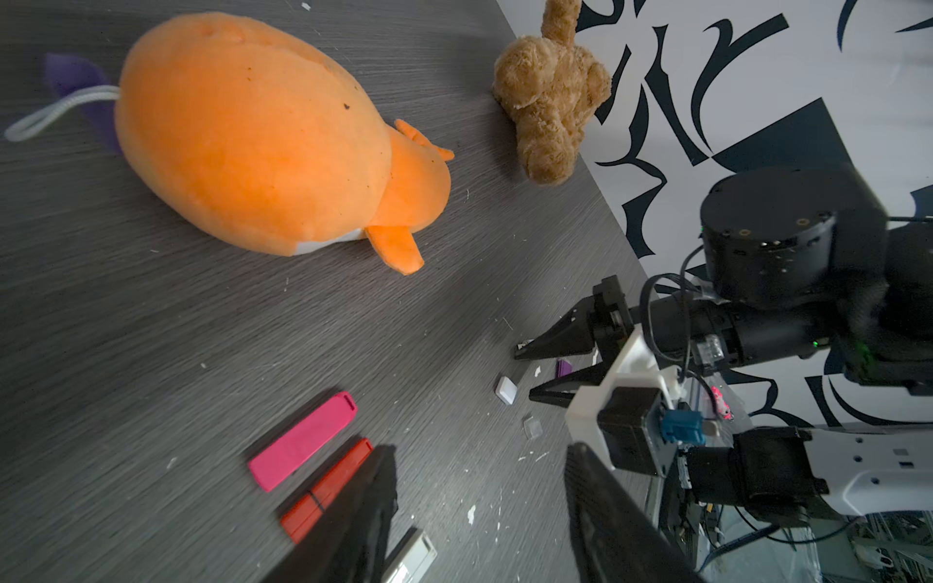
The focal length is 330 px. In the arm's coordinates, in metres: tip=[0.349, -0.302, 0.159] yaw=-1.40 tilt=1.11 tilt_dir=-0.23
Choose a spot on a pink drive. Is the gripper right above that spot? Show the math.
Pink drive: at (296, 446)
Going straight down, the gripper lands at: (326, 467)
Offset right in the image: about -0.021 m
Offset up in the image: about 0.010 m
Image right, in the arm's axes = (cos(yaw), sin(yaw)) = (cos(-1.40), sin(-1.40)) = (0.170, -0.985)
Image up, in the arm's axes = (-sin(yaw), cos(yaw)) = (0.985, 0.170)
Move = offset right * image right + offset up * image up = -0.021 * (0.170, -0.985) + 0.010 * (0.985, 0.170) = (0.006, 0.022) m
Goal = tip + move = (0.349, -0.302) + (0.006, 0.022) = (0.355, -0.280) m
Length of the move = sqrt(0.006^2 + 0.022^2) = 0.023 m
Lined up (within 0.02 m)? 0.023 >= 0.02, so no
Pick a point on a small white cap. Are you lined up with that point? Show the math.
Small white cap: at (507, 389)
Going straight down, the gripper lands at: (326, 467)
Offset right in the image: about 0.142 m
Offset up in the image: about 0.058 m
Image right, in the arm's axes = (cos(yaw), sin(yaw)) = (cos(-1.40), sin(-1.40)) = (0.170, -0.985)
Image up, in the arm's axes = (-sin(yaw), cos(yaw)) = (0.985, 0.170)
Move = offset right * image right + offset up * image up = 0.142 * (0.170, -0.985) + 0.058 * (0.985, 0.170) = (0.081, -0.130) m
Goal = tip + move = (0.349, -0.302) + (0.081, -0.130) = (0.430, -0.432) m
Length of the move = sqrt(0.081^2 + (-0.130)^2) = 0.153 m
Lined up (within 0.02 m)? 0.153 >= 0.02, so no
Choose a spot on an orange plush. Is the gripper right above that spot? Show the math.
Orange plush: at (257, 138)
Going straight down, the gripper lands at: (326, 467)
Offset right in the image: about -0.081 m
Offset up in the image: about 0.113 m
Image right, in the arm's axes = (cos(yaw), sin(yaw)) = (cos(-1.40), sin(-1.40)) = (0.170, -0.985)
Image up, in the arm's axes = (-sin(yaw), cos(yaw)) = (0.985, 0.170)
Move = offset right * image right + offset up * image up = -0.081 * (0.170, -0.985) + 0.113 * (0.985, 0.170) = (0.098, 0.099) m
Goal = tip + move = (0.349, -0.302) + (0.098, 0.099) = (0.447, -0.203) m
Length of the move = sqrt(0.098^2 + 0.099^2) = 0.139 m
Lined up (within 0.02 m)? 0.139 >= 0.02, so no
